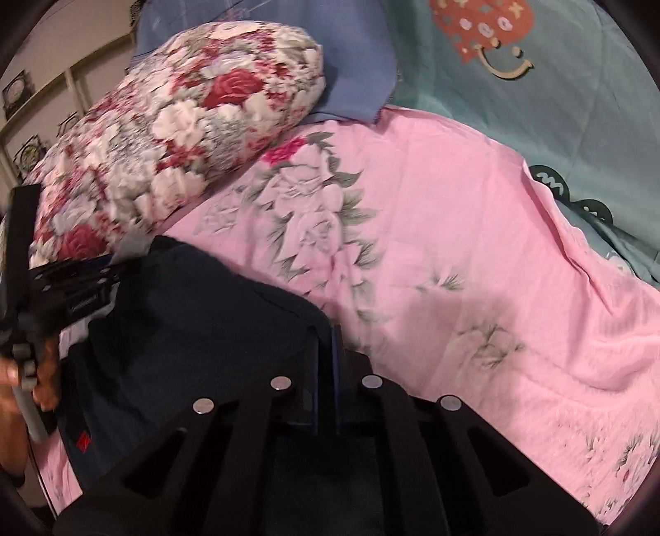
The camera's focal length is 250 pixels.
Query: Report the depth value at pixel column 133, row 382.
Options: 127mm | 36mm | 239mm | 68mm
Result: 127mm
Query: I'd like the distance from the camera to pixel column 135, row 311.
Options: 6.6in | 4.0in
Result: 6.6in
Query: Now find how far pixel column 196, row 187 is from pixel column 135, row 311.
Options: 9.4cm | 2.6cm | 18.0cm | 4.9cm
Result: 18.0cm
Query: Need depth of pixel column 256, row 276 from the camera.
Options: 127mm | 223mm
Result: 223mm
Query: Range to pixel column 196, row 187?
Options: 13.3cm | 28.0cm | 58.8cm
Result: 28.0cm
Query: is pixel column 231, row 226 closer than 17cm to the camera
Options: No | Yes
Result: No
